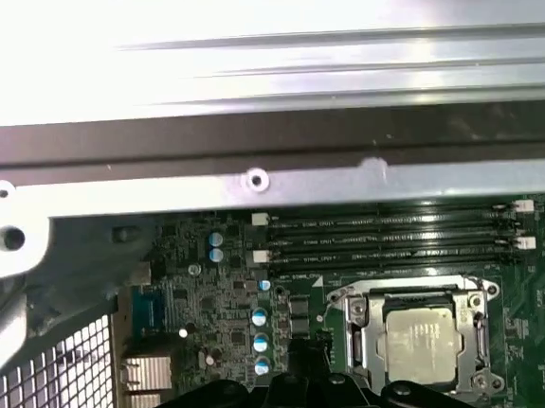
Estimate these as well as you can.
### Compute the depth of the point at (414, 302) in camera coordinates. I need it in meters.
0.216 meters.

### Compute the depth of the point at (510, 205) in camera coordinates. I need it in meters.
0.208 meters.

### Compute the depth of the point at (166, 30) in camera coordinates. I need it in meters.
0.243 meters.

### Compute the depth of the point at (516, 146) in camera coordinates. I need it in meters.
0.072 meters.

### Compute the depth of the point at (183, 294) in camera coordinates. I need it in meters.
0.223 meters.

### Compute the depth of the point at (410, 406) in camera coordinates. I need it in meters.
0.099 meters.

